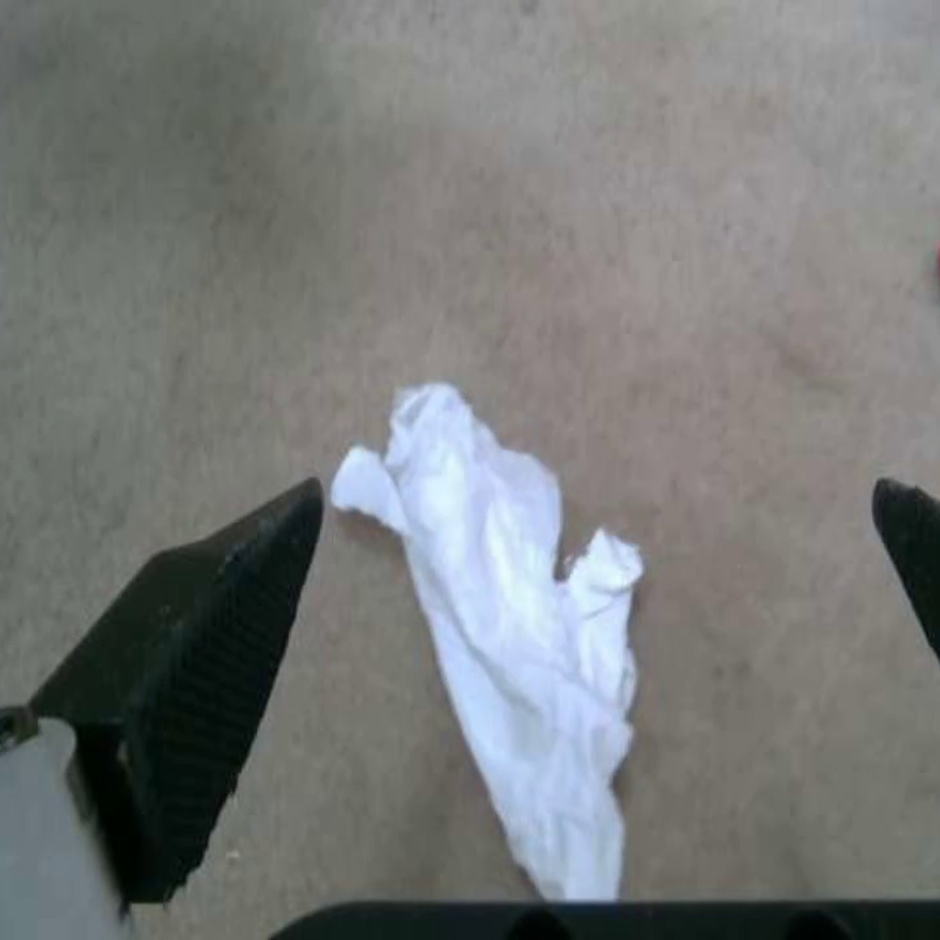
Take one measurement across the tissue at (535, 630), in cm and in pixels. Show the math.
Actual size ≈ 7.7 cm
Edge pixels: (443, 678), (640, 577)
Size in pixels = √((640 − 443)² + (678 − 577)²) = 221 px
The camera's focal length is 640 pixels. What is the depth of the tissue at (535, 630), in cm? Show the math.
Depth = focal length × actual size ÷ size in pixels = 640 × 7.7 ÷ 221 = 22.3 cm
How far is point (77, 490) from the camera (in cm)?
22.9
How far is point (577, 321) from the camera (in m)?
0.286
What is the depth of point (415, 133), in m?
0.311
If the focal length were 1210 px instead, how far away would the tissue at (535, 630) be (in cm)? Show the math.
Depth = focal length × actual size ÷ size in pixels = 1210 × 7.7 ÷ 221 = 42.2 cm
